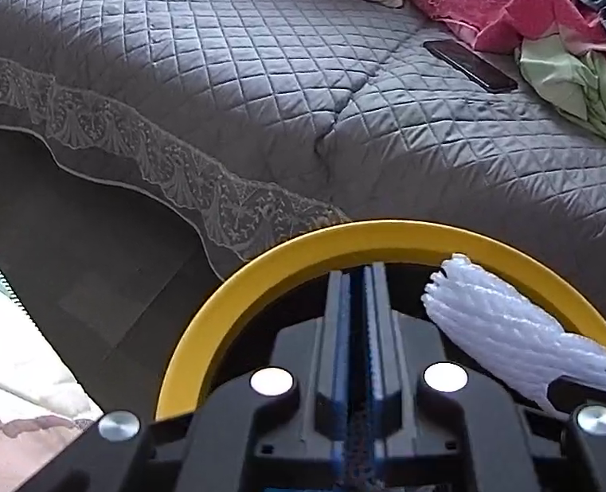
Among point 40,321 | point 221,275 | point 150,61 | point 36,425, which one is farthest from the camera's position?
point 40,321

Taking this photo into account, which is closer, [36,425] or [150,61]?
[36,425]

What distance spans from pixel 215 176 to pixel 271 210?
0.274ft

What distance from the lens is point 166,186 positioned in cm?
67.7

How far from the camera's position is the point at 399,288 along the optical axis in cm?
31.2

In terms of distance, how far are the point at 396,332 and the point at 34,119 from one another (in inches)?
34.07

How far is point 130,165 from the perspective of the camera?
71.9cm

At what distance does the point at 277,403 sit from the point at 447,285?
15.2 centimetres

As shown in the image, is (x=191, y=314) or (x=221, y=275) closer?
(x=221, y=275)

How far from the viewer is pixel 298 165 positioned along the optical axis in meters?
0.56

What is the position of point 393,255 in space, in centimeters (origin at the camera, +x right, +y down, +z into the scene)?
(5.5, 0.6, 29.8)

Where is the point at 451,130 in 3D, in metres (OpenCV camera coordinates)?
(0.173, -0.133, 0.542)

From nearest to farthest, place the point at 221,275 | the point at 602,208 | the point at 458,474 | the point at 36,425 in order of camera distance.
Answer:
1. the point at 458,474
2. the point at 36,425
3. the point at 602,208
4. the point at 221,275

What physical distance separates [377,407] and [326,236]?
208 millimetres

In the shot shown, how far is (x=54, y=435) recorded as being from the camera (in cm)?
20.7

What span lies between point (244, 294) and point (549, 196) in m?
0.39

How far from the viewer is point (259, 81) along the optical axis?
56.5 centimetres

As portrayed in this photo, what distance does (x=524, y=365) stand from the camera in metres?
0.19

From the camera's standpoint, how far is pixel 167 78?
579 millimetres

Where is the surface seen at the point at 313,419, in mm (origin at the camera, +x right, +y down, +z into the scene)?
(1, 30, 82)

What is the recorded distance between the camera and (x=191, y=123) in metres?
0.59

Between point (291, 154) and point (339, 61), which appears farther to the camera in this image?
point (339, 61)

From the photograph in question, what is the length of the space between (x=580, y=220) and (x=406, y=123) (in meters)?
0.23
